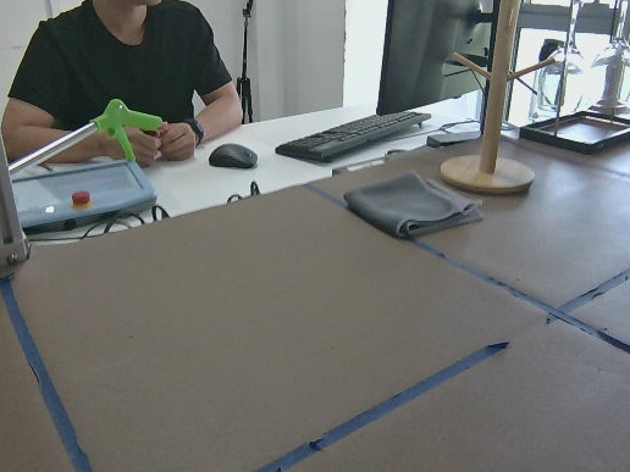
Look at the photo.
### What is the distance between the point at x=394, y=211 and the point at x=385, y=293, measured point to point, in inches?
roughly 6.4 in

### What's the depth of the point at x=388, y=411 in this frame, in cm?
39.9 cm or so.

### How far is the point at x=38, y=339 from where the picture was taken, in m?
The point at x=38, y=339 sits about 0.468 m away.

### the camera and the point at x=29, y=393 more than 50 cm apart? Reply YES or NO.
NO

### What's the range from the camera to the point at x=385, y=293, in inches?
21.3 in, roughly.

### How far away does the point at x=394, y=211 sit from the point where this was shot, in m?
Its depth is about 0.677 m.

